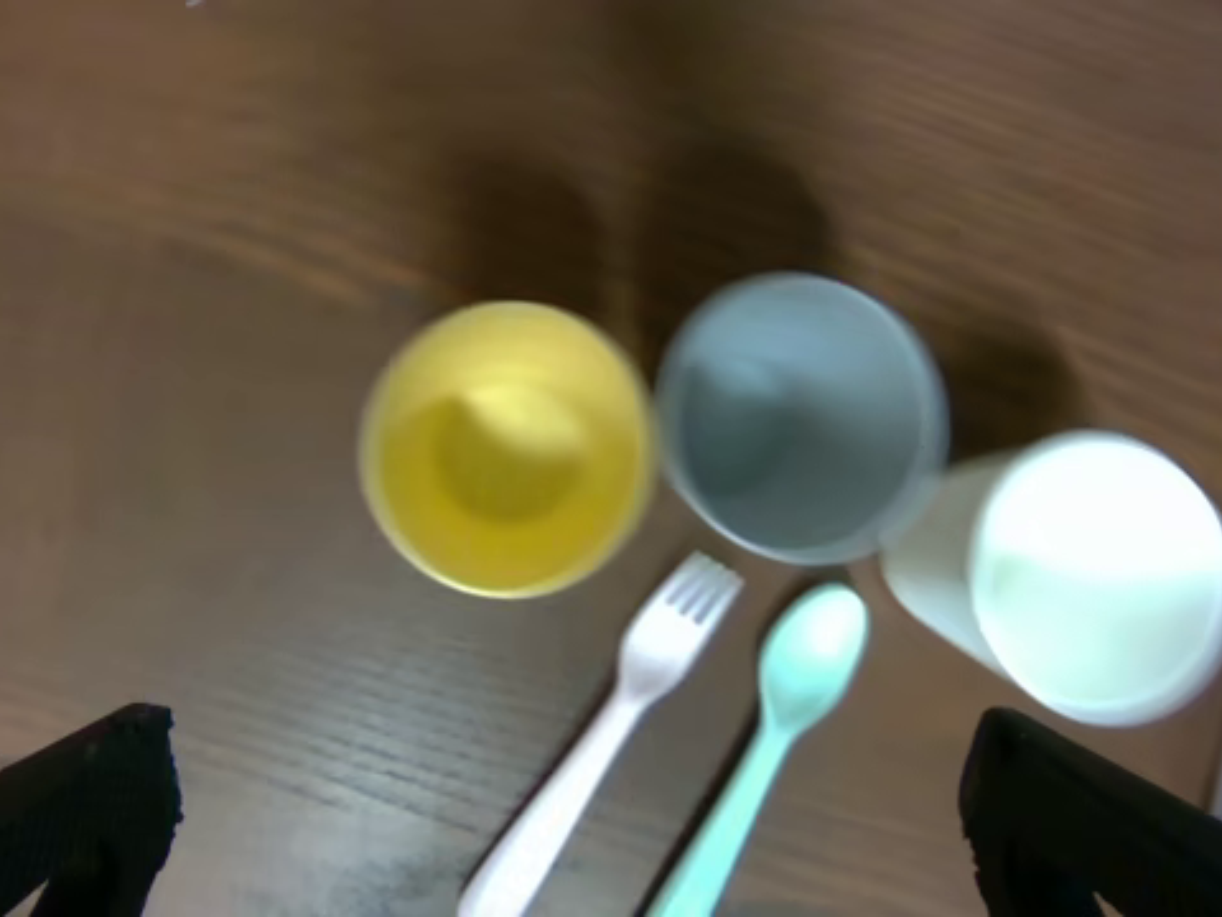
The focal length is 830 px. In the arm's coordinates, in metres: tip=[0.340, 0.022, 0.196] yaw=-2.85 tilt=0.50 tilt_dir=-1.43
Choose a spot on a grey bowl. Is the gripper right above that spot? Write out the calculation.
Grey bowl: pixel (798, 390)
Spot straight below the gripper: (514, 607)
Error right in the image ≈ 0.106 m
Error up in the image ≈ 0.068 m
Image right, in the arm's axes = (cos(yaw), sin(yaw)) = (cos(-2.85), sin(-2.85)) = (-0.958, -0.287)
Image up, in the arm's axes = (-sin(yaw), cos(yaw)) = (0.287, -0.958)
Move = error right × image right + error up × image up = 0.106 × (-0.958, -0.287) + 0.068 × (0.287, -0.958) = (-0.082, -0.096) m
Goal = tip + move = (0.340, 0.022) + (-0.082, -0.096) = (0.258, -0.074) m
Distance to move = √((-0.082)² + (-0.096)²) = 0.126 m
Lined up (within 0.02 m)? 0.126 ≥ 0.02, so no
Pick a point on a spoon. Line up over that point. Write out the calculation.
Spoon: pixel (821, 632)
Spot straight below the gripper: (514, 607)
Error right in the image ≈ 0.116 m
Error up in the image ≈ -0.020 m
Image right, in the arm's axes = (cos(yaw), sin(yaw)) = (cos(-2.85), sin(-2.85)) = (-0.958, -0.287)
Image up, in the arm's axes = (-sin(yaw), cos(yaw)) = (0.287, -0.958)
Move = error right × image right + error up × image up = 0.116 × (-0.958, -0.287) + (-0.020) × (0.287, -0.958) = (-0.117, -0.014) m
Goal = tip + move = (0.340, 0.022) + (-0.117, -0.014) = (0.223, 0.008) m
Distance to move = √((-0.117)² + (-0.014)²) = 0.118 m
Lined up before the move (within 0.02 m)? 0.118 ≥ 0.02, so no
